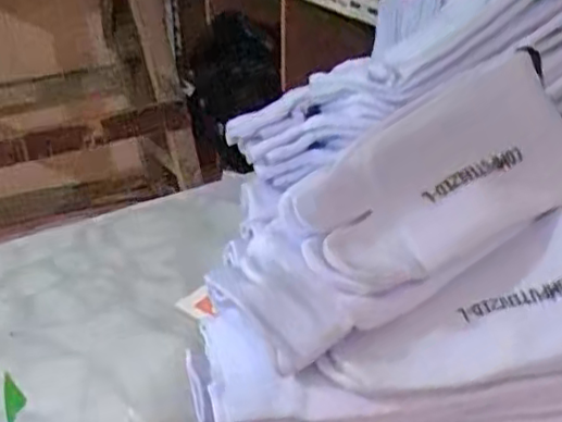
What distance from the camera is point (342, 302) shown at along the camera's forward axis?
0.986ft

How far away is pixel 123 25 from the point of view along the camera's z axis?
114.1cm

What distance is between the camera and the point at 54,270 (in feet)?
1.872

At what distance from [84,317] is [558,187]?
1.136 ft

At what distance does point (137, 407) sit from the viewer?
1.479 feet

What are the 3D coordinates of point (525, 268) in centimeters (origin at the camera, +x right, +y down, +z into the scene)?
(10.9, 2.6, 31.9)

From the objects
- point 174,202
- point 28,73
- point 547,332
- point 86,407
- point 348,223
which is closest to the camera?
point 547,332

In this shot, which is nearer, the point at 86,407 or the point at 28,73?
the point at 86,407

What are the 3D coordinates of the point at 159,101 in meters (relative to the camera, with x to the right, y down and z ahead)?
(-0.261, -0.234, 1.534)

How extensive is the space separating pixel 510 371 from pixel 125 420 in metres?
0.256

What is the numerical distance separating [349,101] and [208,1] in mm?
1157

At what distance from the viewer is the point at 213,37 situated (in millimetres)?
1300

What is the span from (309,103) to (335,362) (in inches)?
5.72

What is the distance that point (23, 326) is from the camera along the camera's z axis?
0.520 metres

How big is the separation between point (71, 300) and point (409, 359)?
1.062ft

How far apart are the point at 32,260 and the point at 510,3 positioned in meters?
0.417

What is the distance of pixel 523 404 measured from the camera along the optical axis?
0.289 metres

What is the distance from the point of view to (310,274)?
0.308m

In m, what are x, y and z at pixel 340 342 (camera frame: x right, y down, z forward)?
(0.025, 0.054, 0.296)

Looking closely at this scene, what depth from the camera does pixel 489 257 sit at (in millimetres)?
321

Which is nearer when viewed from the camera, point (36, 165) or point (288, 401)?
point (288, 401)

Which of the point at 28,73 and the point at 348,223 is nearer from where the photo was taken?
the point at 348,223

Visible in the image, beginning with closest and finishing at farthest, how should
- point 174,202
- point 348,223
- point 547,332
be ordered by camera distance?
point 547,332
point 348,223
point 174,202
